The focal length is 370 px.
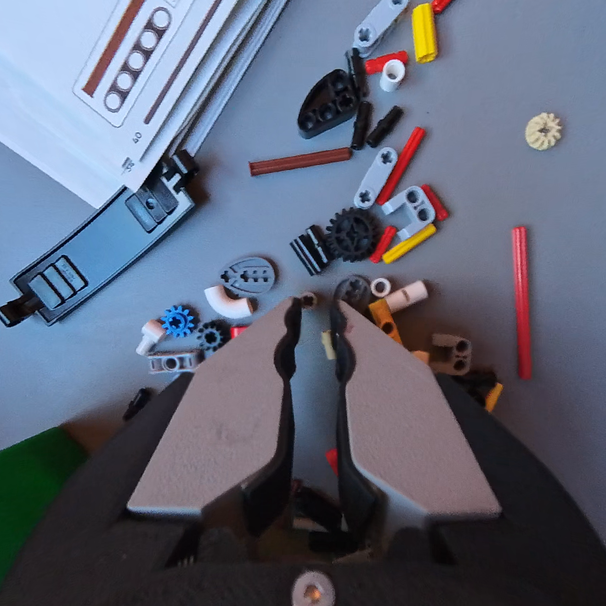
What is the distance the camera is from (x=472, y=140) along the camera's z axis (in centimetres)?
14.9

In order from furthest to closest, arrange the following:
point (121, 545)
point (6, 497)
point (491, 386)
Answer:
1. point (491, 386)
2. point (6, 497)
3. point (121, 545)

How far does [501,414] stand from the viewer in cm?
15.6

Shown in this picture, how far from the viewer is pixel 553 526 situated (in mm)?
56

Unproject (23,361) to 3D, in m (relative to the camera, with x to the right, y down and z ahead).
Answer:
(-0.124, 0.028, 0.168)

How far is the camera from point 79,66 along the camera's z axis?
147 millimetres

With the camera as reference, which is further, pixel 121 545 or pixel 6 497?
pixel 6 497

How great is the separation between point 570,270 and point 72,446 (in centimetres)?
22.8

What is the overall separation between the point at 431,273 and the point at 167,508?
0.424 feet

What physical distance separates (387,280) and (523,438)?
9.4 cm

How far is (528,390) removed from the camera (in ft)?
0.507

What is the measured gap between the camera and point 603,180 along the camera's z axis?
0.147 m

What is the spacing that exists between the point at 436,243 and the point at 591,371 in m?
0.088

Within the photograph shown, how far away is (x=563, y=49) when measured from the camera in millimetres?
145

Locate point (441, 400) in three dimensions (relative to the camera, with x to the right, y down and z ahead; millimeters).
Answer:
(33, 24, 84)

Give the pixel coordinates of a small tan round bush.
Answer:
(308,300)

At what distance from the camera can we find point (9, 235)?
0.164 m
